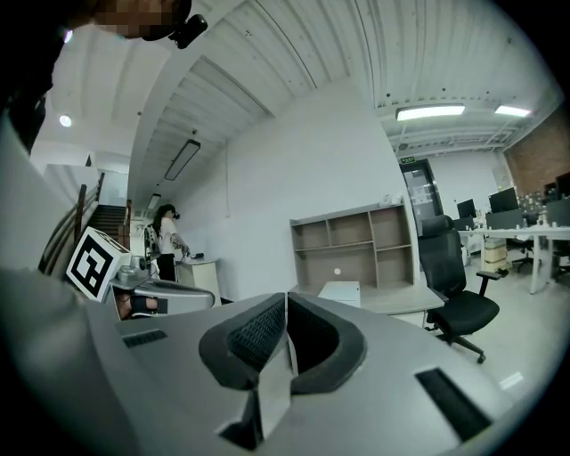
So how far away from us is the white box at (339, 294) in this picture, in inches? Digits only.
29.2
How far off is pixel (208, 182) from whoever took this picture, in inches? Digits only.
86.5
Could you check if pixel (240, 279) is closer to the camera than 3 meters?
Yes
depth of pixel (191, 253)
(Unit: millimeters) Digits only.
2435
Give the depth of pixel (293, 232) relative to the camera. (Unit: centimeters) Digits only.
117.9
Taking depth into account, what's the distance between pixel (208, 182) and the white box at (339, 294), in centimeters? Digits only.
256.1
